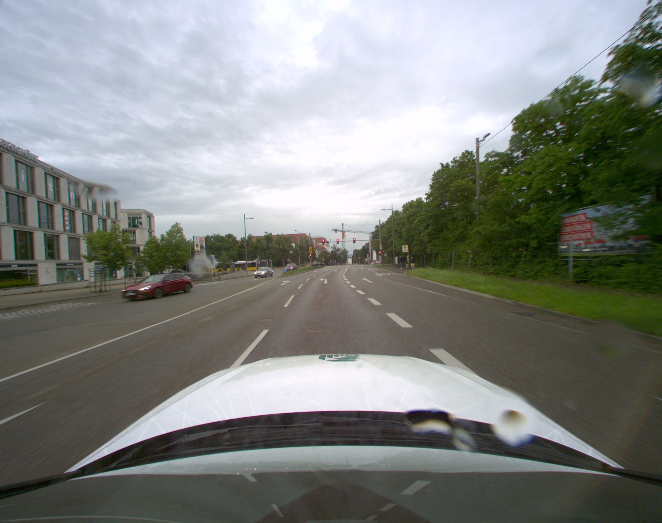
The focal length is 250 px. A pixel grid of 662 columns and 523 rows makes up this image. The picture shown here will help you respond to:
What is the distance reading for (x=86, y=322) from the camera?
7756 millimetres

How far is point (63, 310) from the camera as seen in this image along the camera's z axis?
39.9 ft

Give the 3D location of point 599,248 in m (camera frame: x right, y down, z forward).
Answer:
(11.86, -0.52, 11.13)

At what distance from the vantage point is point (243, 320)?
21.3ft

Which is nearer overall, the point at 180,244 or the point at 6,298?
the point at 6,298

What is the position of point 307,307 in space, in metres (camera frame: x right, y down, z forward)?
(-0.95, 1.58, 8.35)

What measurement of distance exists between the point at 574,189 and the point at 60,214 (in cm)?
5487

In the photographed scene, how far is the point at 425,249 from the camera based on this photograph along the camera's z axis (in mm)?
34617

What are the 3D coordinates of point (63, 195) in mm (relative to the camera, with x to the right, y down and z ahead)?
(-38318, -8972, 34920)

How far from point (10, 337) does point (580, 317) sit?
46.1ft

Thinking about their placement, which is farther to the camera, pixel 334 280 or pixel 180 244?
pixel 180 244

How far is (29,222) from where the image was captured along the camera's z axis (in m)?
29.3

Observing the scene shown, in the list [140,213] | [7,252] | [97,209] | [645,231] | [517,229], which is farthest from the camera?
[140,213]

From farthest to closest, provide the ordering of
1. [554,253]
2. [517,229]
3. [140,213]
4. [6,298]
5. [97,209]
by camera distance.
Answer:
[140,213], [97,209], [6,298], [517,229], [554,253]

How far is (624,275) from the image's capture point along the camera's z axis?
9.10 meters

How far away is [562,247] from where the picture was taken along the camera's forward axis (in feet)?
43.3

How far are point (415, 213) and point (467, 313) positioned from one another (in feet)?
126

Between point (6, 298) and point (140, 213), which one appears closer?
point (6, 298)

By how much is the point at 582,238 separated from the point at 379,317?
484 inches

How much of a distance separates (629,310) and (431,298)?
5.16 meters

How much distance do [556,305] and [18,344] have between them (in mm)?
13269

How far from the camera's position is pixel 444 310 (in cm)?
720

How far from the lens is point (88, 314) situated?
968cm
